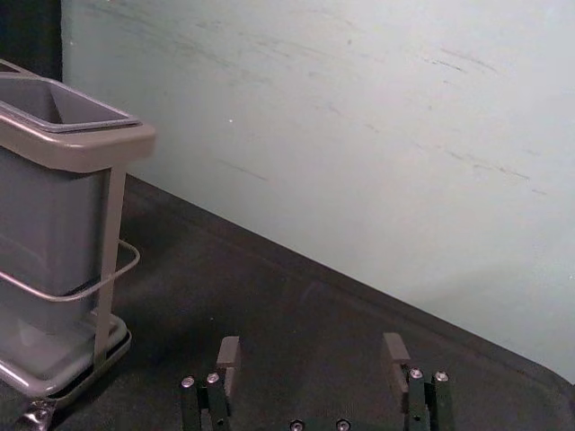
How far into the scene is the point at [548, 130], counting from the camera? Around 0.562 metres.
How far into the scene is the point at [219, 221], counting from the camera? Around 0.428 metres.
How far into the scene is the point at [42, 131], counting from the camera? Around 0.139 metres.
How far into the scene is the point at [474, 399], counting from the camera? Around 0.320 metres.
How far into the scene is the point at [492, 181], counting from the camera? Around 0.614 metres.
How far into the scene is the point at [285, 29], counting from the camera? Around 0.636 metres.
